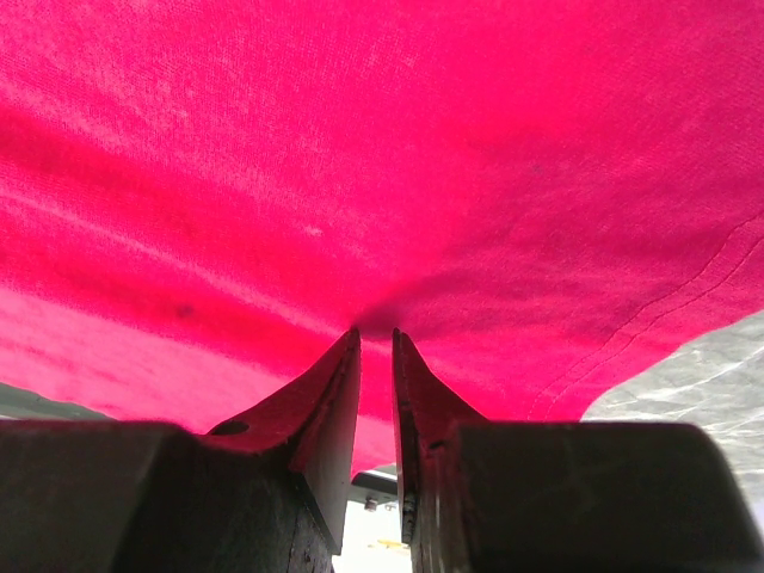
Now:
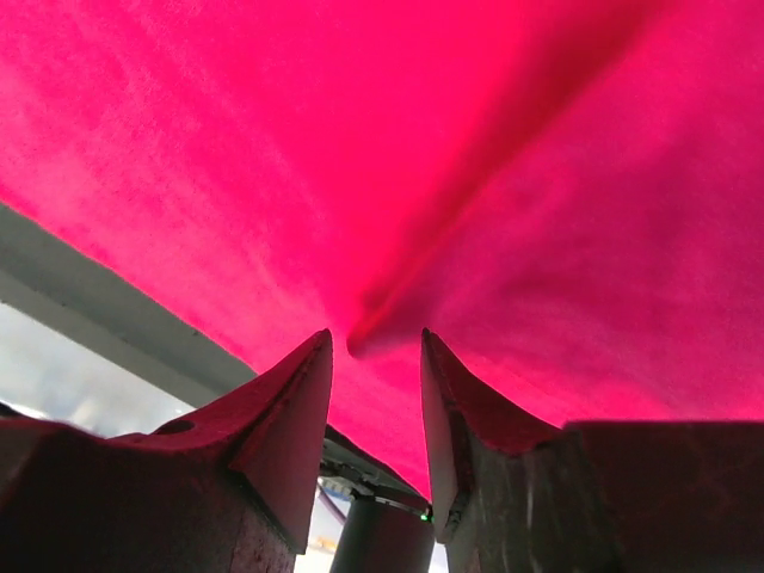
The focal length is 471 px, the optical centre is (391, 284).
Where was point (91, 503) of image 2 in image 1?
on the gripper
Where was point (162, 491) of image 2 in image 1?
on the gripper
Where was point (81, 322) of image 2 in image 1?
out of view
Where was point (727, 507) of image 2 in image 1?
on the gripper
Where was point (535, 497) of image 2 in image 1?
on the gripper
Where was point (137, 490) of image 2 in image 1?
on the gripper
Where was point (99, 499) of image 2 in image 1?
on the gripper
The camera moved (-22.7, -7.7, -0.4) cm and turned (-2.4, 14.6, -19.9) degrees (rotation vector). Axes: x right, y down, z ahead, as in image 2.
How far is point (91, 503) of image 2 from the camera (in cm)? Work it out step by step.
Match in image 1: it moves with the camera, so can't triangulate
Depth ≈ 4.0 cm
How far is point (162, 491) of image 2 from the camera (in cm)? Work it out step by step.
Match in image 1: it moves with the camera, so can't triangulate
Depth ≈ 5.0 cm
